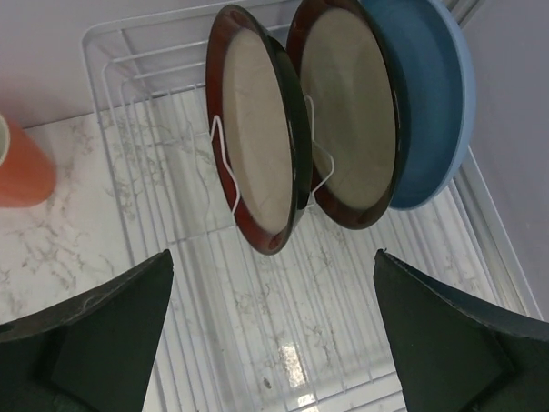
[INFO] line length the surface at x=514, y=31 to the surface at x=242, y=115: 30 cm
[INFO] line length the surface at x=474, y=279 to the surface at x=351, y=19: 32 cm
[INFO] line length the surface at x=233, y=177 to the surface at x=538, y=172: 33 cm
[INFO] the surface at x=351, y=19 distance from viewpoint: 26 cm
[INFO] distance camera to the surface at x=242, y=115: 33 cm
